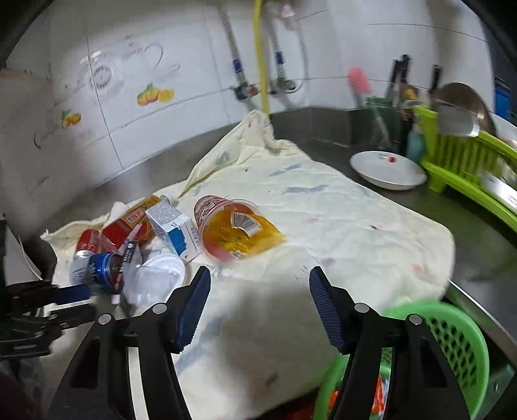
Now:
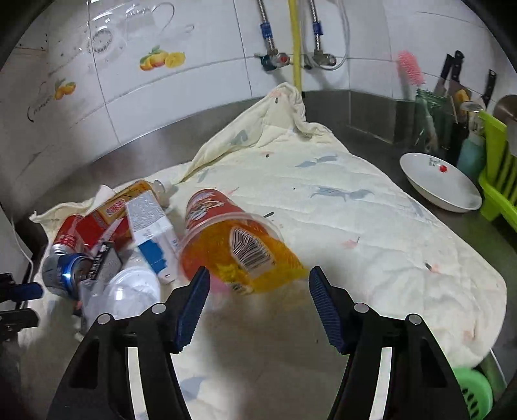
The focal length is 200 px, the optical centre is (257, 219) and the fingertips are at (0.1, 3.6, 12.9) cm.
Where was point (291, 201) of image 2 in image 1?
[268, 200]
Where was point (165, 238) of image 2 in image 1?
[186, 226]
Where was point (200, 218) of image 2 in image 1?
[213, 208]
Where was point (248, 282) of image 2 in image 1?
[246, 251]
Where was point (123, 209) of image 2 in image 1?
[142, 216]
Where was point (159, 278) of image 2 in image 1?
[181, 259]
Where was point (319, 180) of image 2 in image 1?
[288, 183]
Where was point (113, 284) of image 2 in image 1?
[141, 272]
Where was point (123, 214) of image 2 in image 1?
[142, 220]
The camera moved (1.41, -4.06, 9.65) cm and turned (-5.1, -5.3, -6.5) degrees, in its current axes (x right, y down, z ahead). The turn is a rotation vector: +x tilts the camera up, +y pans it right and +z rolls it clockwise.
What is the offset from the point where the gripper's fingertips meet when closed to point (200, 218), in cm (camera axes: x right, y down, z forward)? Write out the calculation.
Same point in image 1: (213, 208)
Lens distortion: small
Without the rotation = (213, 208) rotated by (5.1, 5.3, 6.5) degrees = (234, 186)
Disparity in x = 234 - 200 = 34 px
Pixels from centre = 234 - 257 = -23 px
Depth = (focal length * move right - pixels from centre * move ahead) / disparity = (200 * 1.41 - (-23) * 9.65) / 34 = (282 - (-221.95)) / 34 = 503.95 / 34 = 14.8 cm
Right of the camera ≈ -4.4 cm
Down from the camera ≈ -0.1 cm
Offset = (right, down, depth) - fingertips = (-4.4, -0.1, 14.8) - (0.1, 3.6, 12.9) = (-4.5, -3.7, 1.9) cm
Between the fingers? no
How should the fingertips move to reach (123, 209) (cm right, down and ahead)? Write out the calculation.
Same point in image 1: (142, 216)
Lens distortion: too large to triangulate
Depth ≈ 23.3 cm
Right of the camera ≈ -18.8 cm
Down from the camera ≈ -1.5 cm
Offset = (right, down, depth) - fingertips = (-18.8, -1.5, 23.3) - (0.1, 3.6, 12.9) = (-18.9, -5.1, 10.4) cm
Between the fingers? no
